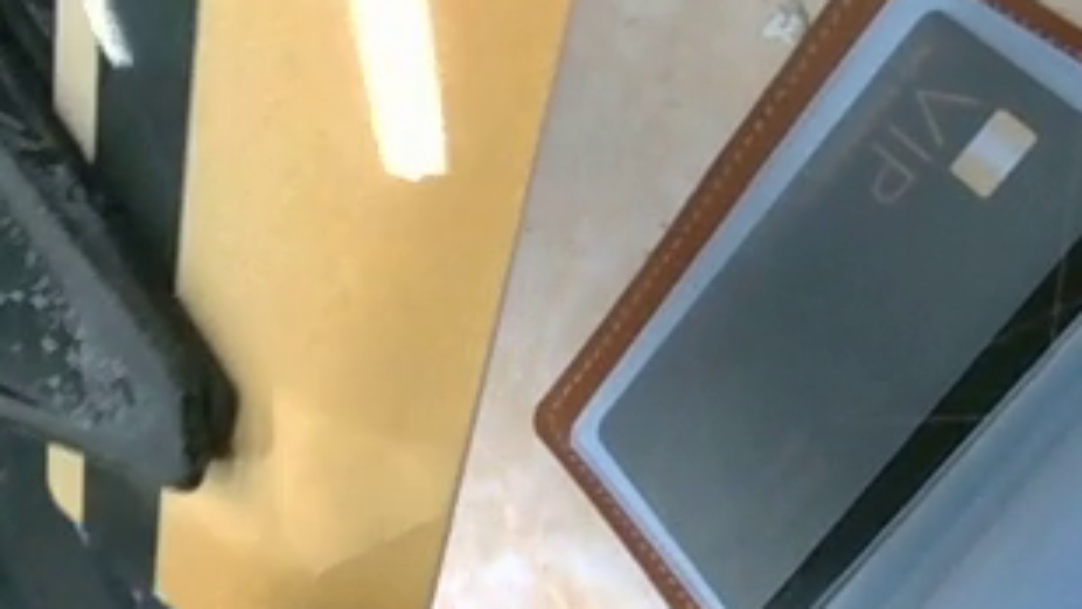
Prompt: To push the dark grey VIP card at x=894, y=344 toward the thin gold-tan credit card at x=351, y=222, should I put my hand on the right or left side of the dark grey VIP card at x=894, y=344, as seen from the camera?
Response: right

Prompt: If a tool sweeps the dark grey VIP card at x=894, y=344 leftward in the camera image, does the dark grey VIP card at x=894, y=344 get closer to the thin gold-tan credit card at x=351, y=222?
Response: yes

